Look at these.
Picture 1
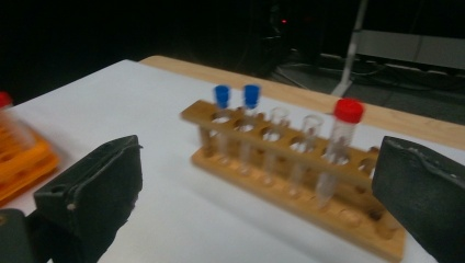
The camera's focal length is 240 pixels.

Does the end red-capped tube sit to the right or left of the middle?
Right
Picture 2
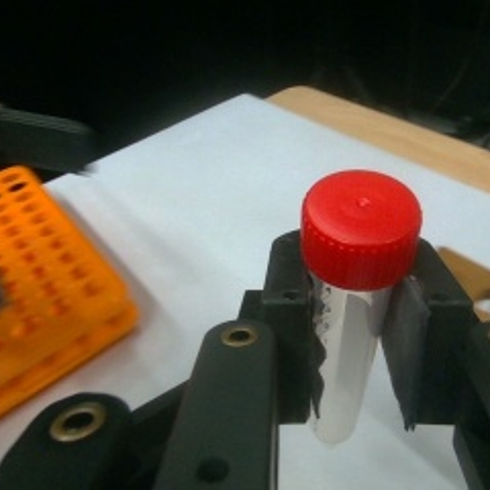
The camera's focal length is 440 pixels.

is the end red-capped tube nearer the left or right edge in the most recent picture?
Right
